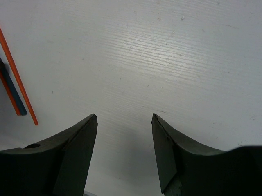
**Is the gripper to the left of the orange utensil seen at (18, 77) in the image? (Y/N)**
N

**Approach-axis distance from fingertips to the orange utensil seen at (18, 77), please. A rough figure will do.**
11 cm

